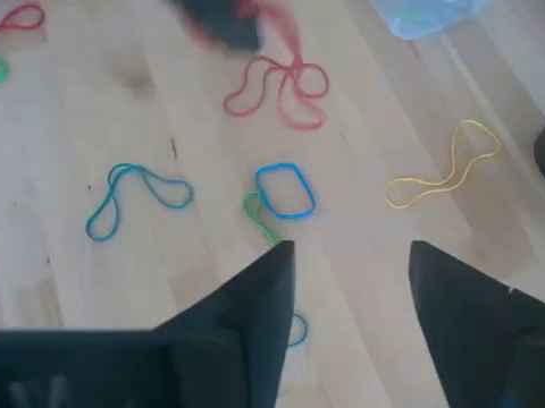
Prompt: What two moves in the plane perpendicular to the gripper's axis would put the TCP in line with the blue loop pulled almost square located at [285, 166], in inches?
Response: To line the gripper up with the blue loop pulled almost square located at [285, 166] in its own frame, it should move 1.4 inches left and 1.6 inches down.

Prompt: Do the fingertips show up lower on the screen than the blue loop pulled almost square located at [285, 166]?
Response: Yes.

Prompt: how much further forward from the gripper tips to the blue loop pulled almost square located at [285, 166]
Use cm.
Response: The blue loop pulled almost square located at [285, 166] is 26.5 centimetres ahead.

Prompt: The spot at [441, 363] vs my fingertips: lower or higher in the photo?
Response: In the photo, the spot at [441, 363] appears lower than the fingertips.

